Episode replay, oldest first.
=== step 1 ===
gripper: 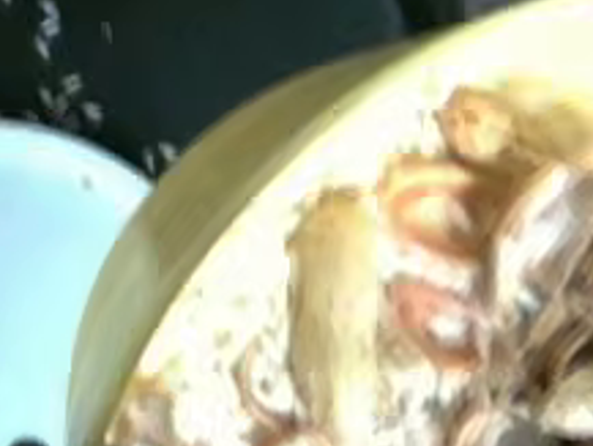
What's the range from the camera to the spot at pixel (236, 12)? Roughly 30.3 centimeters
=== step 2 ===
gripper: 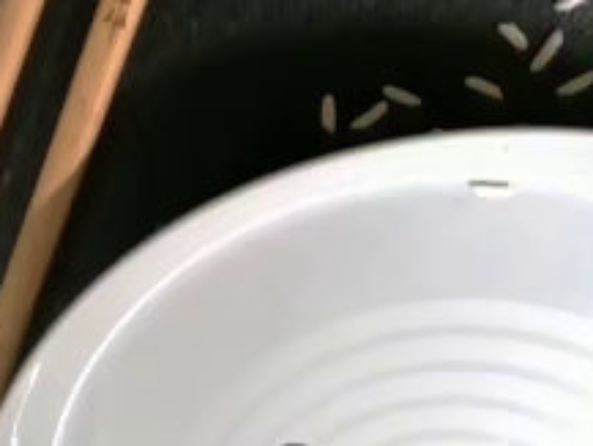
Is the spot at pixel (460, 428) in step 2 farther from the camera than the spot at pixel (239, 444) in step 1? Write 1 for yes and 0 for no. 1
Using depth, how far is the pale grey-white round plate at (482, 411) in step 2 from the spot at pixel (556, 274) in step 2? Roughly 3.0 centimeters
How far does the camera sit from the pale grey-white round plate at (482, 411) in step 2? Roughly 17.7 centimeters
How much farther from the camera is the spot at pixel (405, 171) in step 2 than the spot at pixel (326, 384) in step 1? 3.5 centimeters
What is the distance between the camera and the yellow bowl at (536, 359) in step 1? Roughly 12.8 centimeters
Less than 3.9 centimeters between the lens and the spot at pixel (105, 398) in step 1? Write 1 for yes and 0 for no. 0
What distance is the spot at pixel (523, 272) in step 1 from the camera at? Roughly 12.6 centimeters
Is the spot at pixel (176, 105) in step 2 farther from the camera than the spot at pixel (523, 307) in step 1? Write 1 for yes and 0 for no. 1
